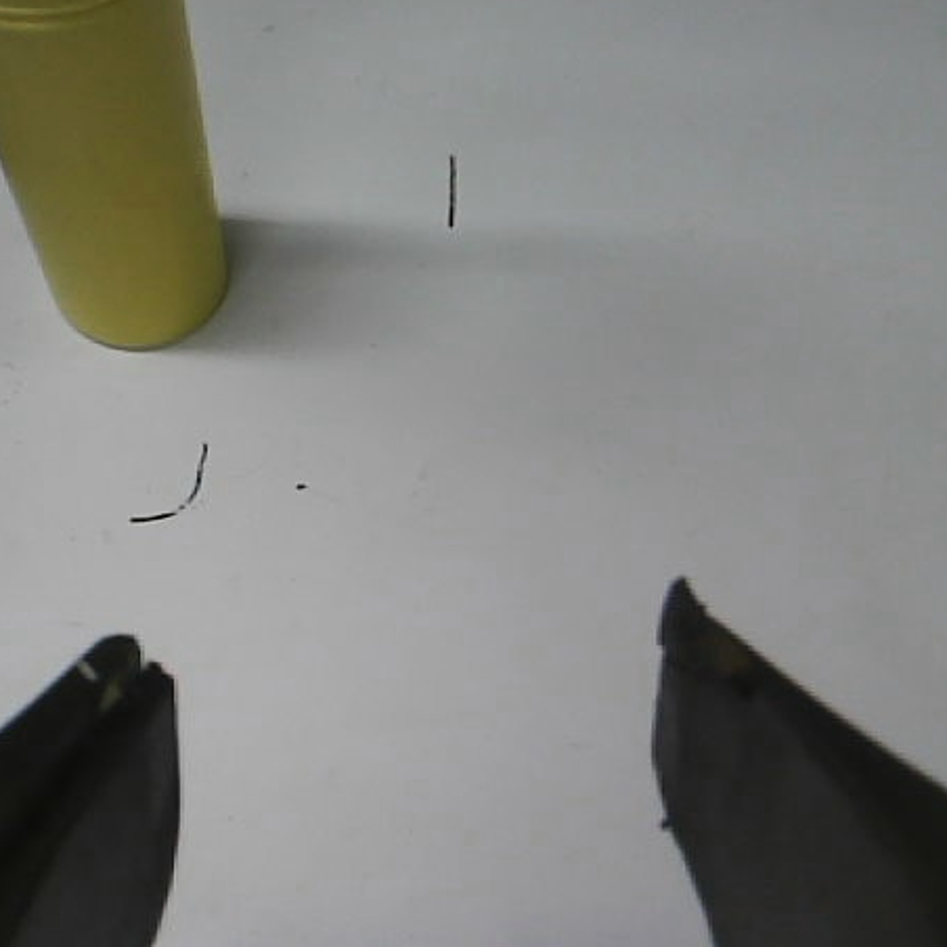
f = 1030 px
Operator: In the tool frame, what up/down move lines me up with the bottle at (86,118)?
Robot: It's 4.9 centimetres up in the gripper's frame.
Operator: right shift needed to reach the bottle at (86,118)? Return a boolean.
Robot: False
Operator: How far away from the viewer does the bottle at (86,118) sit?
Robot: 27.4 centimetres from the camera.
